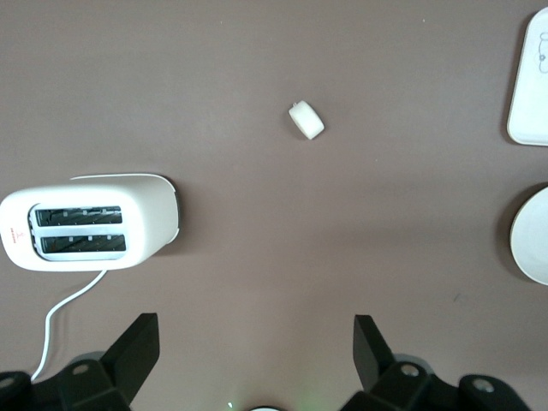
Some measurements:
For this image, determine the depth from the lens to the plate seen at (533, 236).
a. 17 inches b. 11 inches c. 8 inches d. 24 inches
d. 24 inches

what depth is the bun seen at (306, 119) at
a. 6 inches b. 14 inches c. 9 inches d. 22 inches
d. 22 inches

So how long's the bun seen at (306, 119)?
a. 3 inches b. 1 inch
a. 3 inches

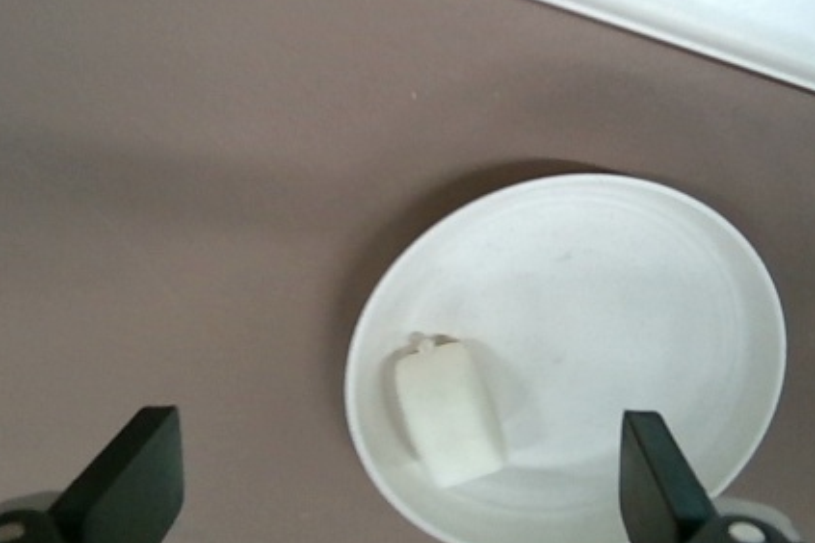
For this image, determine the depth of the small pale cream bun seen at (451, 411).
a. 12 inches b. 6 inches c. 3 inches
a. 12 inches

